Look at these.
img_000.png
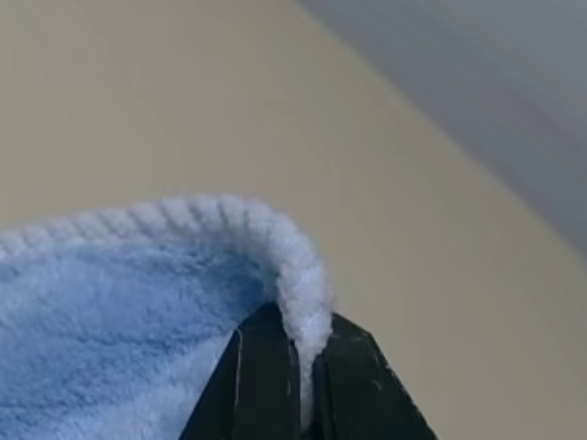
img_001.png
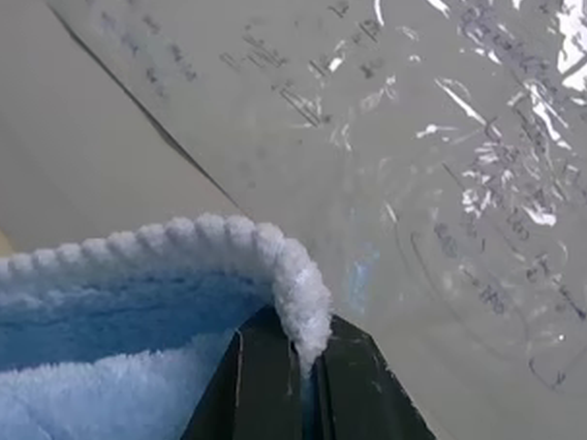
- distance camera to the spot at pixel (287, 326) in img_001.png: 114 millimeters
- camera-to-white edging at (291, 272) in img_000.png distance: 115 millimeters
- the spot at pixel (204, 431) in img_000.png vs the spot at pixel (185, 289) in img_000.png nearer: the spot at pixel (204, 431) in img_000.png
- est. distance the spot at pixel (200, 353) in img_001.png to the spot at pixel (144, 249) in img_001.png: 21 millimeters
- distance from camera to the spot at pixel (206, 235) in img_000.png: 126 millimeters
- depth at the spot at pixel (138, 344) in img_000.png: 126 millimeters
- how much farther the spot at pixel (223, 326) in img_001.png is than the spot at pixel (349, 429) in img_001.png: 41 millimeters
